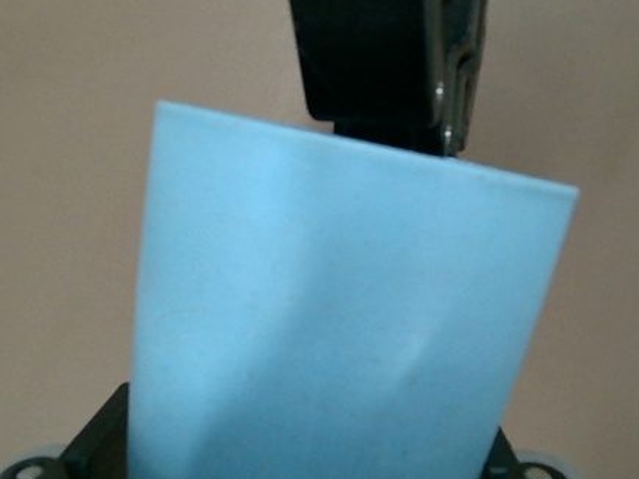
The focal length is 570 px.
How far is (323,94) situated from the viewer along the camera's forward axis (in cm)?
11.2

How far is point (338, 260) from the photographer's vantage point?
81 millimetres

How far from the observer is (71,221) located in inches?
19.62

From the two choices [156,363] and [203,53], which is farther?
[203,53]

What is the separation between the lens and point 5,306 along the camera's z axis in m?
0.49

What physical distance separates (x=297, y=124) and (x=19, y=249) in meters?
0.27

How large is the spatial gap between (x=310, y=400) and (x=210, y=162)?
0.04 m

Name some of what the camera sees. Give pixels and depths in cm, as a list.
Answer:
- cup (344,321): 8.5 cm

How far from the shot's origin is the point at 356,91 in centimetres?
11.0

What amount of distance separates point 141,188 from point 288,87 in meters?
0.16

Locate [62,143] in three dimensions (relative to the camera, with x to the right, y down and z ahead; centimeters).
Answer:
(-22.7, -8.5, 50.3)

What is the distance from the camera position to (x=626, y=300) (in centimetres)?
48.7

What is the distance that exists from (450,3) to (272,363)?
73mm

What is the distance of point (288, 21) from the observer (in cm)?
50.9

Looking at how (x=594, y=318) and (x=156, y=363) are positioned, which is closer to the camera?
(x=156, y=363)

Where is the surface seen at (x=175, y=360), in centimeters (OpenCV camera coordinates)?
(-2.3, 1.9, 9.1)

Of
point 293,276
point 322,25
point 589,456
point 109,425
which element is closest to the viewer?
point 293,276

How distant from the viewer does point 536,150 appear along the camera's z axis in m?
0.50
